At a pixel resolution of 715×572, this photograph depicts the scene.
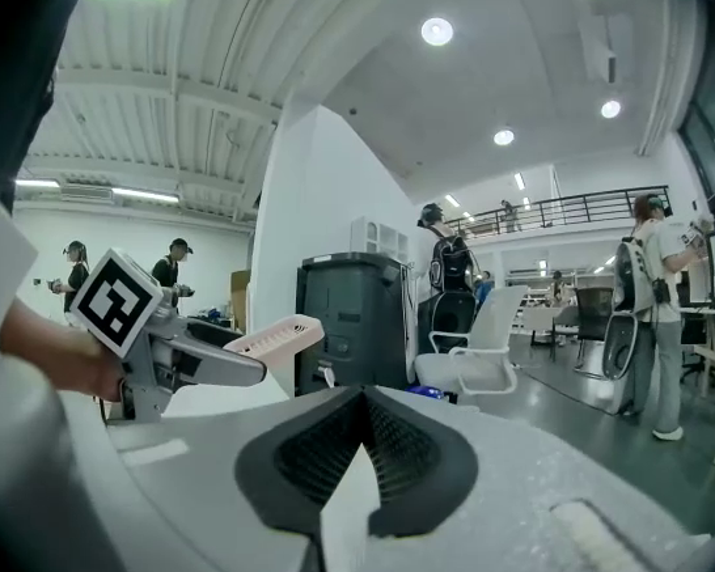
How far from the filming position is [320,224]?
7.061ft

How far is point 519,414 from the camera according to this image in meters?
1.031

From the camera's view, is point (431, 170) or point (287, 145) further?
point (431, 170)

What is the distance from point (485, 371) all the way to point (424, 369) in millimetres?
297

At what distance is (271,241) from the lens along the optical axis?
41.72 inches

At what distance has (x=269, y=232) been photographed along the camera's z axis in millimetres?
1048

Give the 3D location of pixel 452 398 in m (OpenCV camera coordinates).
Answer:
(0.541, 0.645, 0.968)

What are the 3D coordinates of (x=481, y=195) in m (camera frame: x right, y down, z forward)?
(3.963, -2.948, 5.435)

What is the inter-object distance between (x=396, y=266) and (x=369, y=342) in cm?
42.6

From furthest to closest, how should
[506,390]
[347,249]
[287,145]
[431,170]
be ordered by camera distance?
[431,170]
[347,249]
[287,145]
[506,390]

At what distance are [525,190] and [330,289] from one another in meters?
6.685

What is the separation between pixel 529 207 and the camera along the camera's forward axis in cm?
422.7

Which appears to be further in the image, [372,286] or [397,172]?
[397,172]

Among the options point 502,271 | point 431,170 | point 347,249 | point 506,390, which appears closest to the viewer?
point 506,390

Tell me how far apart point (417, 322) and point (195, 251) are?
13.703ft

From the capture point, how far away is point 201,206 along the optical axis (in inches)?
125.78

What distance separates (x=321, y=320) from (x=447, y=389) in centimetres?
72.2

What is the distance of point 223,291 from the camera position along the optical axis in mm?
3568

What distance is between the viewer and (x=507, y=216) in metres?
4.508

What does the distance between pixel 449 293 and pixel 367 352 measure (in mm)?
712

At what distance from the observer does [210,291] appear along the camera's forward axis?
3404 mm

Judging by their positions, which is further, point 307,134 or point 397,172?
point 397,172

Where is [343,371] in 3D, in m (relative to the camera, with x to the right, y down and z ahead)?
(-0.070, 0.420, 0.928)
